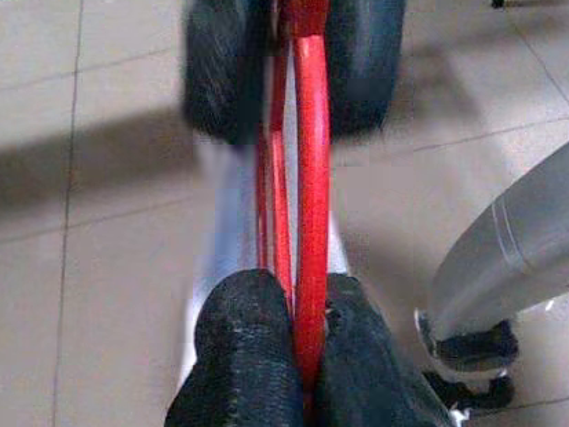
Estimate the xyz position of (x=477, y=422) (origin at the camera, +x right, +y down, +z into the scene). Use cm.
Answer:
(29.5, 32.1, 85.8)

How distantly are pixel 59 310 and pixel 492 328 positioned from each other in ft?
2.629

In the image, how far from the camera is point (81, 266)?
1.105 meters

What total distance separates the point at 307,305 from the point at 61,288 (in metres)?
1.111

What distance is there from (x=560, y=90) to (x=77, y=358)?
1.122m

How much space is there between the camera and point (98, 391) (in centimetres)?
94.2

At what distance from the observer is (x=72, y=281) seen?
108.6 cm

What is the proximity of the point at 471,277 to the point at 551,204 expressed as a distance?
0.107m

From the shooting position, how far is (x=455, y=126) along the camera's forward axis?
1.218m

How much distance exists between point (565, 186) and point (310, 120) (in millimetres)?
425

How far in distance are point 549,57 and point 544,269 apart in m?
0.999

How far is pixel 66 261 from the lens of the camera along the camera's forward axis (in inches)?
43.97

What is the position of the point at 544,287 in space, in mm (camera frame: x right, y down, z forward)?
(216, 62, 479)

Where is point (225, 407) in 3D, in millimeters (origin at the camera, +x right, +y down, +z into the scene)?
(-6, 21, 59)

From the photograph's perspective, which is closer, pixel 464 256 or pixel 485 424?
pixel 464 256

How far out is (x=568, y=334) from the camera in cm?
92.6

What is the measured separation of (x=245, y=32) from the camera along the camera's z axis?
90mm

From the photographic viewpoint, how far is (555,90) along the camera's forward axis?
4.080ft

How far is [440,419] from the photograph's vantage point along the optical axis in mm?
63
